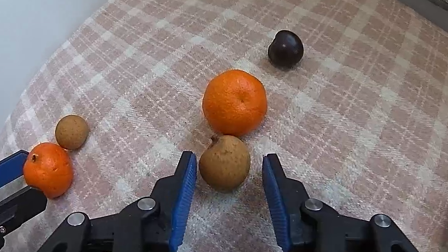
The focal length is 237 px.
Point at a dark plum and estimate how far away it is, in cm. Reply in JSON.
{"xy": [285, 48], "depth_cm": 15.2}
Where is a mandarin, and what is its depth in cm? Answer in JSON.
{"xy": [235, 102], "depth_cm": 12.3}
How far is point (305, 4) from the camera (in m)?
0.193
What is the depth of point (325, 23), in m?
0.177
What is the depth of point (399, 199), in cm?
10.2
